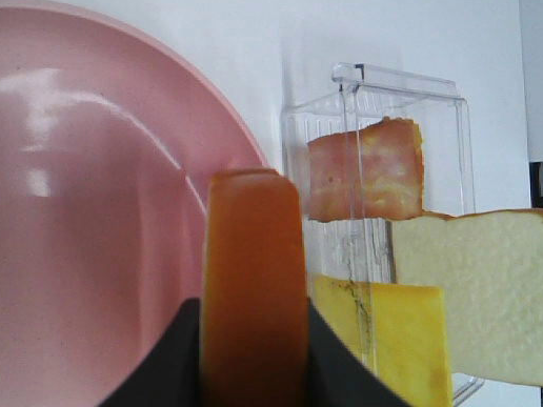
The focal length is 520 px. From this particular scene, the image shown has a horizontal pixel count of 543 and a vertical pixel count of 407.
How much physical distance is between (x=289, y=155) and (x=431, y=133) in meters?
0.147

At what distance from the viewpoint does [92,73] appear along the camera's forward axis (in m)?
0.188

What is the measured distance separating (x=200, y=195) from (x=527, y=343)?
0.709ft

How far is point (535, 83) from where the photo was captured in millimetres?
581

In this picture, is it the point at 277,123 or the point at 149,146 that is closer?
the point at 149,146

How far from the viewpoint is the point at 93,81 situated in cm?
18.9

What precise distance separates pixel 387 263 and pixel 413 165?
5.89 inches

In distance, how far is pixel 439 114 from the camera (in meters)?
0.353

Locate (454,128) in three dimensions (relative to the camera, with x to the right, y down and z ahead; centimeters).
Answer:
(12.0, -5.0, 35.2)

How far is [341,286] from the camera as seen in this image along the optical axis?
0.266 metres

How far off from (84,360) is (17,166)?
0.075 m

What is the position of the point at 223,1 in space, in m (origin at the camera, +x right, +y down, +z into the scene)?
(-0.024, -0.100, 0.256)

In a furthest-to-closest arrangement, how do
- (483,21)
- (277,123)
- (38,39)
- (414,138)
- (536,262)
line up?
1. (483,21)
2. (536,262)
3. (277,123)
4. (414,138)
5. (38,39)

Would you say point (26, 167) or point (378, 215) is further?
point (378, 215)

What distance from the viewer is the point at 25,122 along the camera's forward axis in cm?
17.6

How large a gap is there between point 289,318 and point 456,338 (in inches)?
11.05

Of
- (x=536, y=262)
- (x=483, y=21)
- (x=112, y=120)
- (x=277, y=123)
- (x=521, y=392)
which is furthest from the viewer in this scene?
(x=521, y=392)

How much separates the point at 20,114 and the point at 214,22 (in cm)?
11.2

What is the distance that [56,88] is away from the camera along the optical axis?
7.16 inches

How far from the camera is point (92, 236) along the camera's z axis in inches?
7.62

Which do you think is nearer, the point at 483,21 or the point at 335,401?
the point at 335,401

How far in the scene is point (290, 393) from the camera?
0.086 m

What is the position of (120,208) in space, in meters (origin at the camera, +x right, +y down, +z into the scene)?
(-0.060, 0.002, 0.203)
